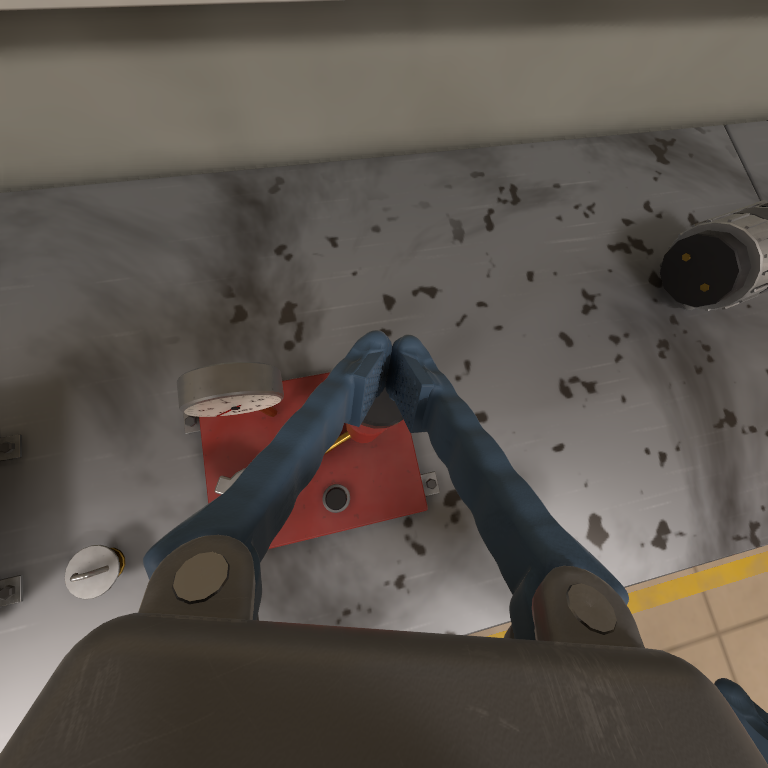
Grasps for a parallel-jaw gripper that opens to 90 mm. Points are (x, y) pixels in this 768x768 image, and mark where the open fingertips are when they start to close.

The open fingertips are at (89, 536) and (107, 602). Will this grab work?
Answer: Yes

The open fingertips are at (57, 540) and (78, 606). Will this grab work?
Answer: No

